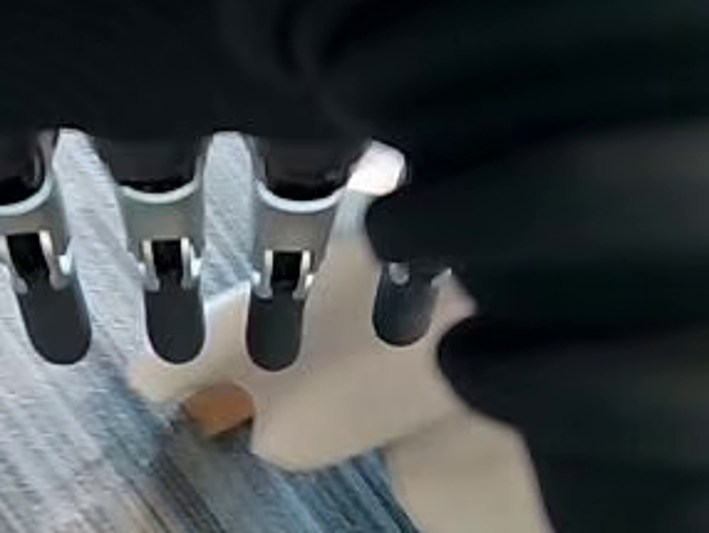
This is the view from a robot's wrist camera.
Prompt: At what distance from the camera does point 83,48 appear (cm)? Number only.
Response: 7.7

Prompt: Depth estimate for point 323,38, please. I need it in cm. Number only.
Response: 6.7

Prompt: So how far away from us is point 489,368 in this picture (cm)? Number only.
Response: 7.0

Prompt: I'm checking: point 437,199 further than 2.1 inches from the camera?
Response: yes

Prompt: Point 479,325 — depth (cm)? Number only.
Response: 7.4

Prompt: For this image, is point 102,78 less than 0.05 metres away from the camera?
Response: no

